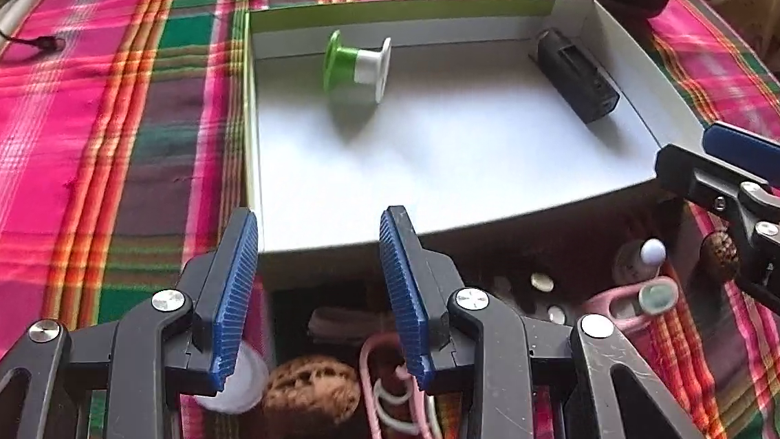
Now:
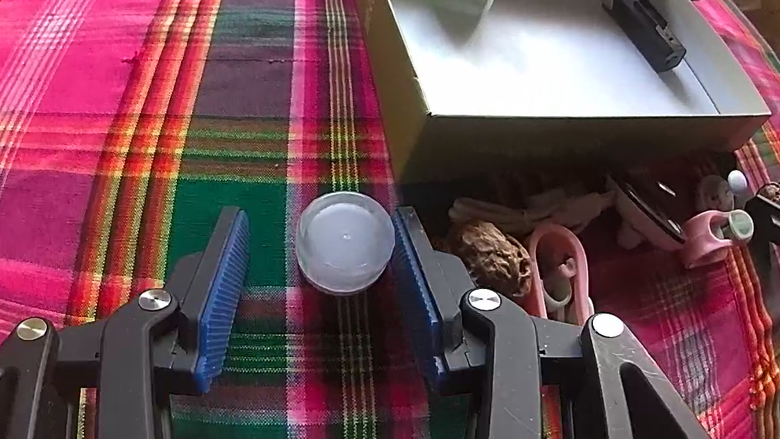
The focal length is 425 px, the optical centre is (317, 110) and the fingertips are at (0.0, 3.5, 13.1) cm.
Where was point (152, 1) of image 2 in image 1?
[86, 124]
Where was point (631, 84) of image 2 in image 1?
[551, 147]
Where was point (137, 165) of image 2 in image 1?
[73, 277]
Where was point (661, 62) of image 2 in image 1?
[591, 112]
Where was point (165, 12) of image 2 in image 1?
[95, 135]
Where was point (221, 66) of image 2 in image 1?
[136, 187]
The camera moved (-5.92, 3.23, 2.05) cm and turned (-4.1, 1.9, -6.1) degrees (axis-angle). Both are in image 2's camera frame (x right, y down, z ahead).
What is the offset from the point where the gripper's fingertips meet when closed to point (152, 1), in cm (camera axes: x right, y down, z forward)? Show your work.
Same point in image 1: (86, 124)
Lens distortion: too large to triangulate
Depth: about 19.8 cm
Right of the camera: about -8.3 cm
Down from the camera: about -5.5 cm
From the fingertips = (right, down, depth) - fingertips = (-8.3, -5.5, 19.8) - (0.0, 3.5, 13.1) = (-8.3, -9.0, 6.7) cm
Between the fingers? no
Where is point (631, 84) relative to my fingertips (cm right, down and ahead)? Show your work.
Same point in image 1: (551, 147)
Lens distortion: too large to triangulate
Depth: about 18.9 cm
Right of the camera: about 17.5 cm
Down from the camera: about -1.5 cm
From the fingertips = (right, down, depth) - fingertips = (17.5, -1.5, 18.9) - (0.0, 3.5, 13.1) = (17.5, -5.0, 5.8) cm
Between the fingers? no
